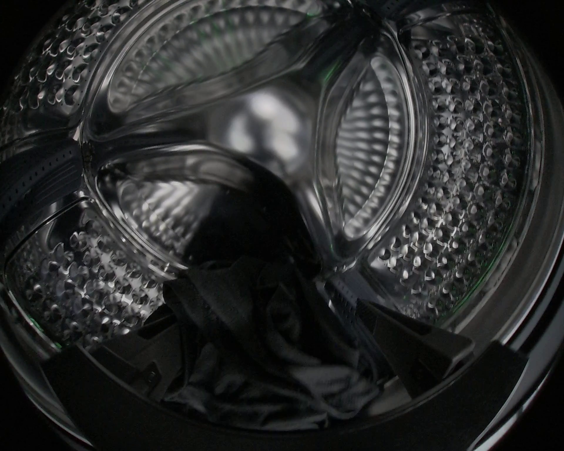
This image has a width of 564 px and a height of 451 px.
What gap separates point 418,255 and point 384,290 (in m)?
0.077

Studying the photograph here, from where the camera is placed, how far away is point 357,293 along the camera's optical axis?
19.9 cm

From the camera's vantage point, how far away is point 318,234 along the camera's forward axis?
206mm

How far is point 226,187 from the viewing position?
0.535 feet

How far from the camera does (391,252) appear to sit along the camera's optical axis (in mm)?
224

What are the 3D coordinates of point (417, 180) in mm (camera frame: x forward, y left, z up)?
(190, -218, 72)

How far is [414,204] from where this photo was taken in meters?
0.202

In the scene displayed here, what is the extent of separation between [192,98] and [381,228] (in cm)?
32.3

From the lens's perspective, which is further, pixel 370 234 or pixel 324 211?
pixel 370 234

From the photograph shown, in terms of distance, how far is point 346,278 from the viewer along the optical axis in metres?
0.231

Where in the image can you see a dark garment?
[252, 352]

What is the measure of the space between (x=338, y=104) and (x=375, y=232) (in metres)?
0.216

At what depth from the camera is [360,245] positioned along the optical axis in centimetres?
25.8

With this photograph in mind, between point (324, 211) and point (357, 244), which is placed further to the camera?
point (357, 244)

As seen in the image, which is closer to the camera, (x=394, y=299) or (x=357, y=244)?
(x=394, y=299)

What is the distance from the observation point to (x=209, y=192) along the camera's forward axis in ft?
0.536

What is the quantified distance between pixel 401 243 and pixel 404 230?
23 mm

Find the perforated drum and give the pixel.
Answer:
[469,146]

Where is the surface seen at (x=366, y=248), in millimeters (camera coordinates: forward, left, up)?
(259, -156, -44)
